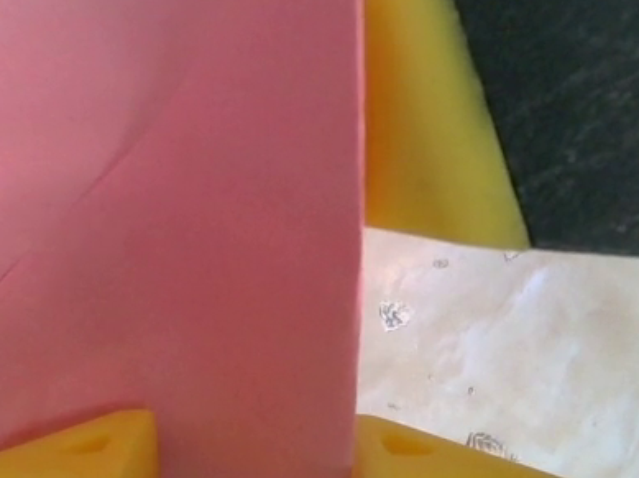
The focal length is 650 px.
The in-plane displacement between the gripper axis and the paper seen at (193, 293) amounts to 0.8 cm left and 2.2 cm up.
The range from the camera to the paper seen at (193, 293) is 8.9 cm.
